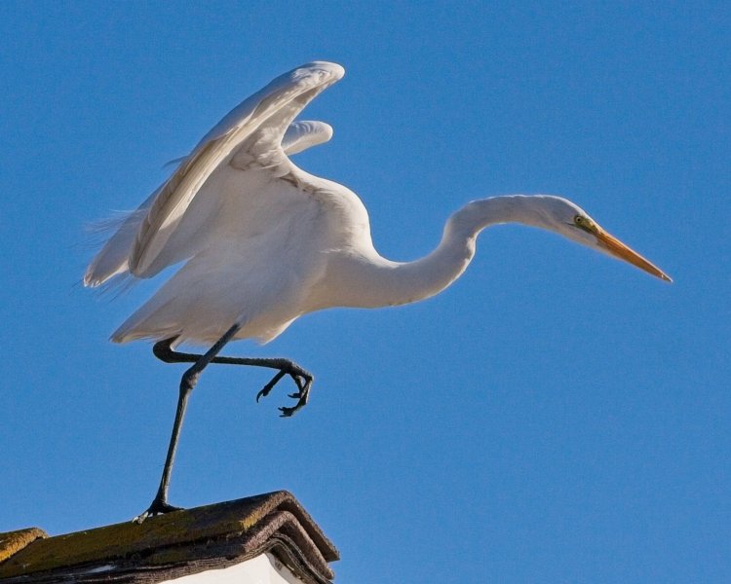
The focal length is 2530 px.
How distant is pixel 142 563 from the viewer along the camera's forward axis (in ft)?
31.0

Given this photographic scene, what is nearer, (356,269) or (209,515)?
(209,515)

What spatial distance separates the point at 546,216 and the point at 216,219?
8.29ft

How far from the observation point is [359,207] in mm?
16359

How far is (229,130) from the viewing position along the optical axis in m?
13.4

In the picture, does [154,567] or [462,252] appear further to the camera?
[462,252]

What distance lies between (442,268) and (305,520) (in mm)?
5994

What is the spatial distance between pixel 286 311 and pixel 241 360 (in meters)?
1.53

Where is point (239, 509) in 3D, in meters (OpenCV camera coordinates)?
(-0.49, 0.85, 9.85)

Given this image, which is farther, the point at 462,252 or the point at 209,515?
the point at 462,252

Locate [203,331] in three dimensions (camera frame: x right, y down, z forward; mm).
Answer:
(-1021, 248, 15922)

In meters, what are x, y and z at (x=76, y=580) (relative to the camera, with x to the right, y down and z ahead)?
(-1.04, 1.04, 9.14)

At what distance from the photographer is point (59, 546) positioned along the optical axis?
397 inches

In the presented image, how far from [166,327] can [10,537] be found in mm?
5531

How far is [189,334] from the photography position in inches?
633

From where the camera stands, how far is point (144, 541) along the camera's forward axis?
31.7ft

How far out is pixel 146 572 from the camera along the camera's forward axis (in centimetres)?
896

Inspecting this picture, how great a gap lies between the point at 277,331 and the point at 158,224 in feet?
7.27

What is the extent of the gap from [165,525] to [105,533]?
27cm

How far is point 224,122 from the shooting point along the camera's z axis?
13.6m

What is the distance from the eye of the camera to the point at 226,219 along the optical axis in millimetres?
15930
